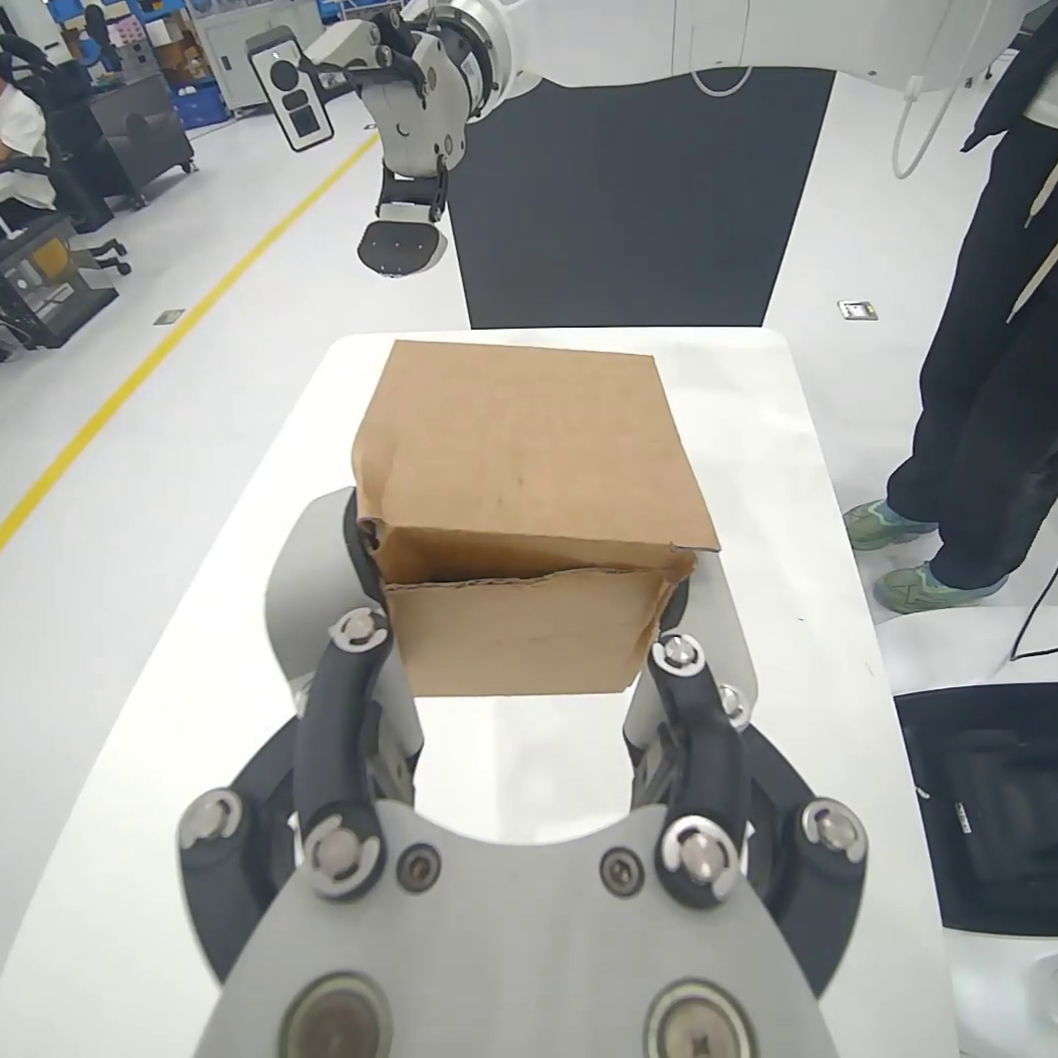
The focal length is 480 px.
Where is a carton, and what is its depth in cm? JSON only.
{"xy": [522, 499], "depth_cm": 10.3}
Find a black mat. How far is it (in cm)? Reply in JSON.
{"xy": [639, 198], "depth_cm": 95.2}
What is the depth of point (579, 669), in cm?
13.6
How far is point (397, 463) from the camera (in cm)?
10.8
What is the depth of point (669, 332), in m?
0.597
